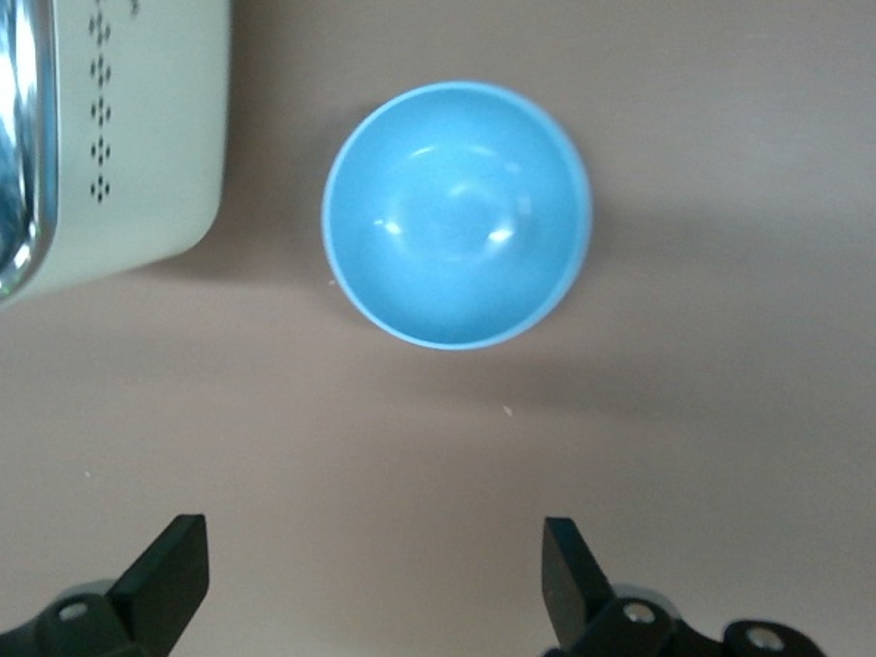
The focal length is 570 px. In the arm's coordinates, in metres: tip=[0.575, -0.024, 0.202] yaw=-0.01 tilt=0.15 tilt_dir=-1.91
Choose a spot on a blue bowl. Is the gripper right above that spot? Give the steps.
Blue bowl: pixel (456, 219)
Where the gripper would land: (409, 360)
Error right in the picture ≈ 0.029 m
Error up in the picture ≈ 0.088 m
Picture right, in the arm's axes = (cos(yaw), sin(yaw)) = (cos(-0.01), sin(-0.01)) = (1.000, -0.010)
Picture up, in the arm's axes = (-sin(yaw), cos(yaw)) = (0.010, 1.000)
Move = error right * picture right + error up * picture up = 0.029 * (1.000, -0.010) + 0.088 * (0.010, 1.000) = (0.030, 0.088) m
New position = tip + move = (0.575, -0.024) + (0.030, 0.088) = (0.605, 0.064) m
Distance to move = sqrt(0.030^2 + 0.088^2) = 0.093 m
Lined up (within 0.02 m)? 0.093 >= 0.02, so no
